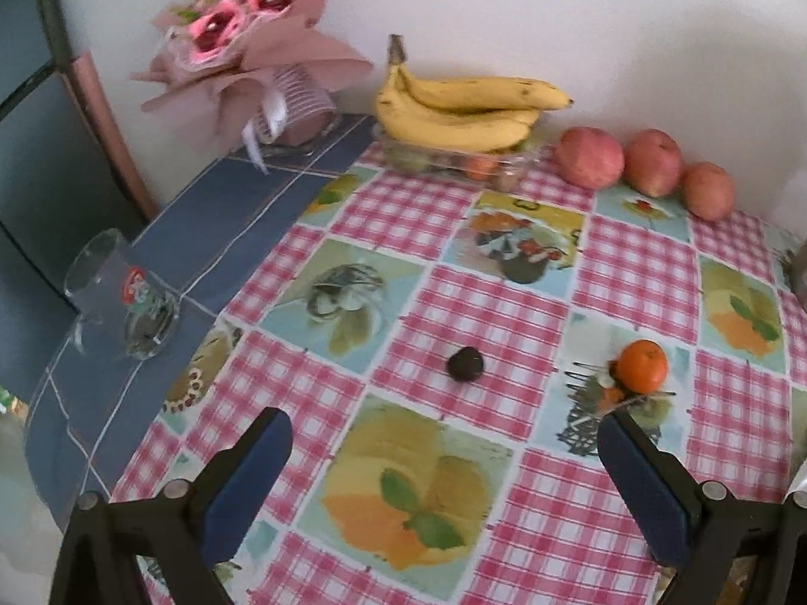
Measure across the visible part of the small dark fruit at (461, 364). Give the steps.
Physical size ≈ 2.8 cm
Endpoints: (446, 364), (485, 364)
Size in the image = 485 − 446 = 39 px
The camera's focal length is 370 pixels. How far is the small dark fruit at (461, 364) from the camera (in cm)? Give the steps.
Depth = focal length × physical size ÷ size in the image = 370 × 2.8 ÷ 39 = 26.6 cm
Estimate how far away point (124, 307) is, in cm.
24.6
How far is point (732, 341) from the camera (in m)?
0.263
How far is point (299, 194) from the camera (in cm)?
41.1
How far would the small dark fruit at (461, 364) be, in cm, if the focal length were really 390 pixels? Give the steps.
Depth = focal length × physical size ÷ size in the image = 390 × 2.8 ÷ 39 = 28.0 cm
